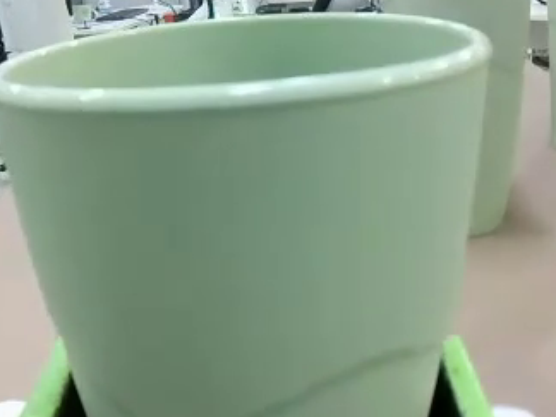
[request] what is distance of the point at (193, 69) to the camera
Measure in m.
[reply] 0.126 meters, roughly.
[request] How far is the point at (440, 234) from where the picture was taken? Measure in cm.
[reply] 7.8 centimeters.
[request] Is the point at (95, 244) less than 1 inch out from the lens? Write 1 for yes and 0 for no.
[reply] 0
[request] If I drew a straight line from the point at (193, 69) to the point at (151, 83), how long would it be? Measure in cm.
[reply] Somewhere around 1.0 centimeters.
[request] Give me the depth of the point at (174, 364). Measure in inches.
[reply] Approximately 3.0 inches.
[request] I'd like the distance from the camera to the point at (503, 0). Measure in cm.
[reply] Roughly 31.5 centimeters from the viewpoint.
